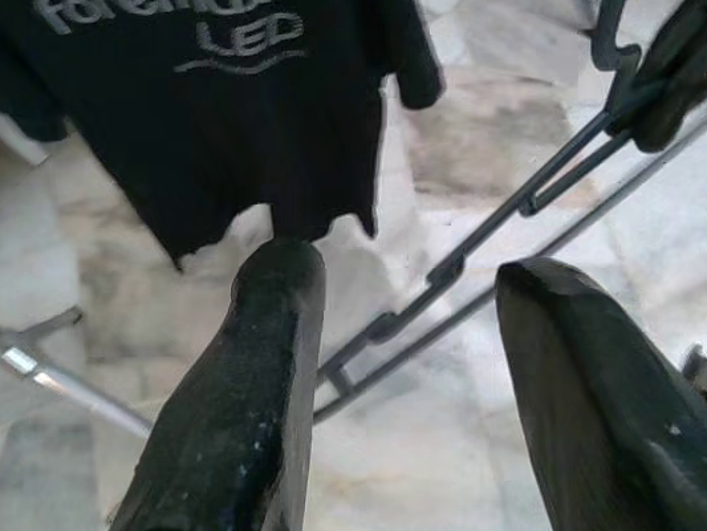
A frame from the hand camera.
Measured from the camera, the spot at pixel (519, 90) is 103.9 cm away.
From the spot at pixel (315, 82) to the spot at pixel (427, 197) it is 46.4 cm.
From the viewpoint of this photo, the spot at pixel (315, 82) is 54.6 cm away.
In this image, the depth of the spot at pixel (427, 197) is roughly 97.2 cm.
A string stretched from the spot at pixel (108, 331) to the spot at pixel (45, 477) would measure 24.1 cm.
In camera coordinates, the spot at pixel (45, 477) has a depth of 86.9 cm.
